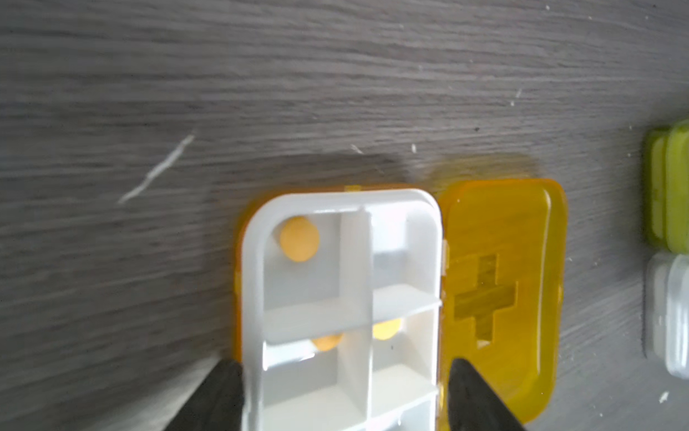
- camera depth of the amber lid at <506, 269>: 6 inches
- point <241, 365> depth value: 4 inches
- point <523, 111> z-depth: 6 inches
